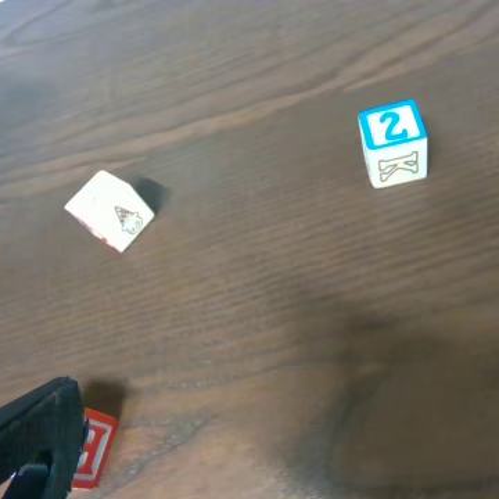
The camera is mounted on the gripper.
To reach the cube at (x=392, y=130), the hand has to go right.
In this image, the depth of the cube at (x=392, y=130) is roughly 22 centimeters.
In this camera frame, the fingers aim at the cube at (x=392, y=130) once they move up.
